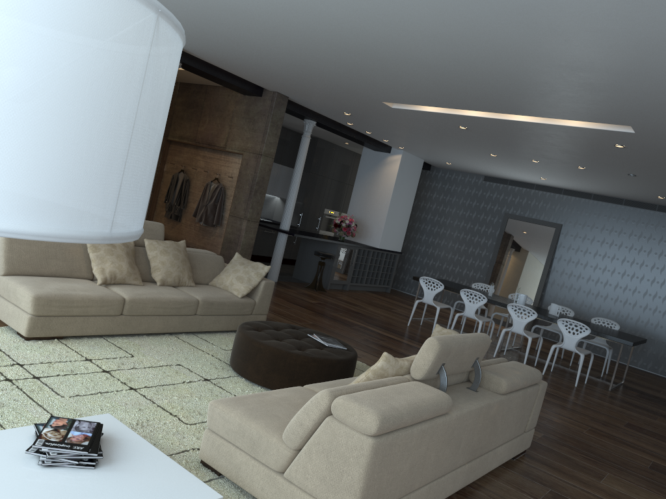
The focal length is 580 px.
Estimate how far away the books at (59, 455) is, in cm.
253.2
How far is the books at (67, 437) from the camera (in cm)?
253.0
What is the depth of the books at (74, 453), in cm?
254.0
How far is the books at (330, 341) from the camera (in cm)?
498.6
